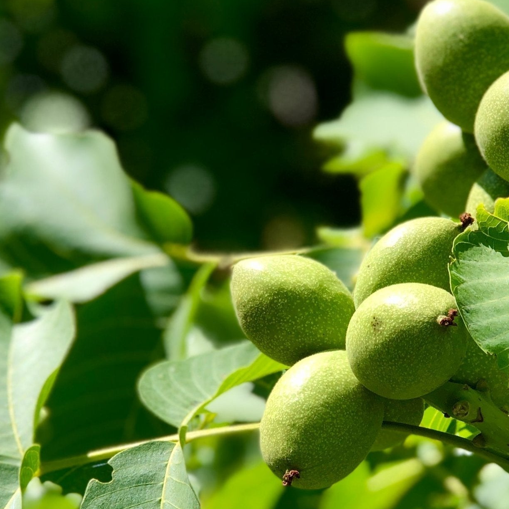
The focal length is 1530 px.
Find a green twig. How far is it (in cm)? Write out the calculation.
Position in the image: (140, 442)
Edge pixels: (37, 471), (258, 422)
Apparent size = sqrt((258 - 37)^2 + (471 - 422)^2) = 226 px
Physical size ≈ 8.3 cm
Distance = focal length * physical size / apparent size = 1530 * 8.3 / 226 = 56.2 cm
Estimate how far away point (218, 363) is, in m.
0.58
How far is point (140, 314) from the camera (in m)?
0.75
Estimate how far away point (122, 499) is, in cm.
51.0
